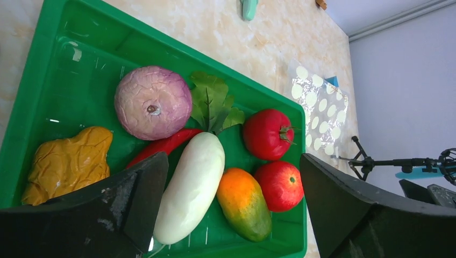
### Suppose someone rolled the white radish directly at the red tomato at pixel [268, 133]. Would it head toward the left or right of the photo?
right

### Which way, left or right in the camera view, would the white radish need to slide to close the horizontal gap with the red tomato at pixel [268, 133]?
right

